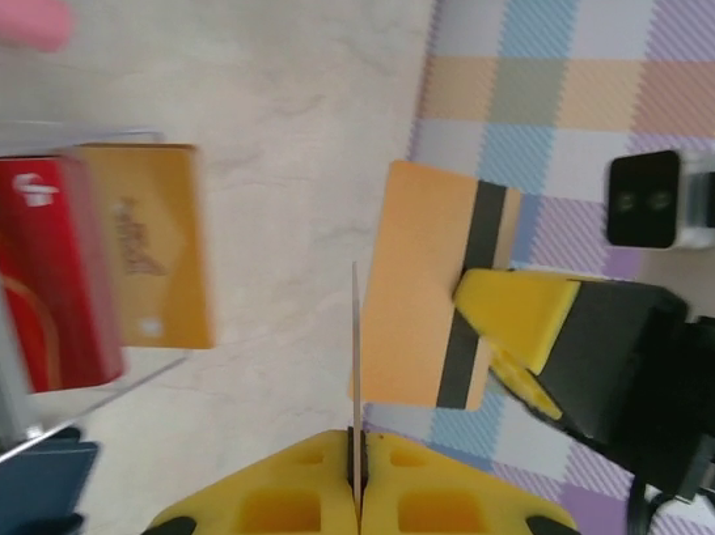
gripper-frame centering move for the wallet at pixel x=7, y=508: left 6.0 inches, down 4.6 inches
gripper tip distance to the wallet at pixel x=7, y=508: 8.3 inches
